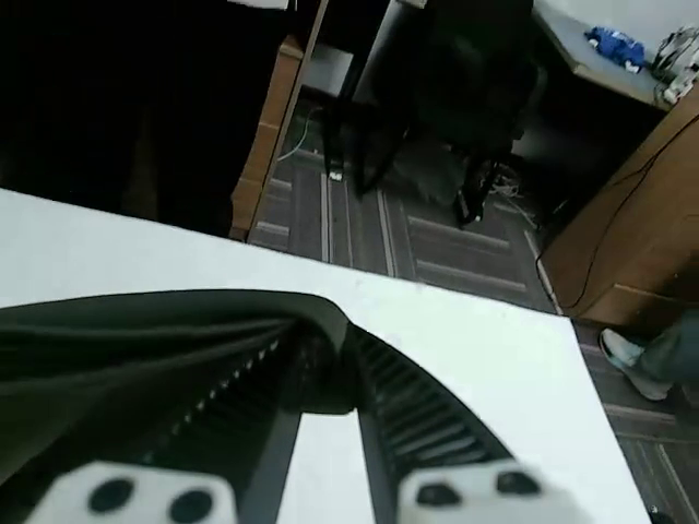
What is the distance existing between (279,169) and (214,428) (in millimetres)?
1730

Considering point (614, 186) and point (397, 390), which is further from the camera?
point (614, 186)

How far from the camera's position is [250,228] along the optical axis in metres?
1.432

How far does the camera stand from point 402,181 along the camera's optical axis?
1.963 meters

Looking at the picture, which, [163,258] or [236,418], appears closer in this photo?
[236,418]

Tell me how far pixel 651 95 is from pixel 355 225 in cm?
105.2

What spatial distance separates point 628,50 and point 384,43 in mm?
870

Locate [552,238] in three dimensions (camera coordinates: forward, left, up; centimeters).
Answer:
(203.0, -78.6, 9.8)

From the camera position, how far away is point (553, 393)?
53.8 cm

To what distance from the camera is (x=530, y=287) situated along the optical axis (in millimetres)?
1786

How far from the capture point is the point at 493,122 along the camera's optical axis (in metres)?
1.604

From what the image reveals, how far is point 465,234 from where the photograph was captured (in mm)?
1879

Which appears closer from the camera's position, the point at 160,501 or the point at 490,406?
the point at 160,501

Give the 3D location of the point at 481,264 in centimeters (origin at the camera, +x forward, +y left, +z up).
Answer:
(178.2, -43.5, -0.8)

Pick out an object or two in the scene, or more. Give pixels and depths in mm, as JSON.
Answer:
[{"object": "wooden cabinet", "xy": [639, 209], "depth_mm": 1560}]

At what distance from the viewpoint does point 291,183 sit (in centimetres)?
173.1

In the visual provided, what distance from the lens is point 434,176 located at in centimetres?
197.6
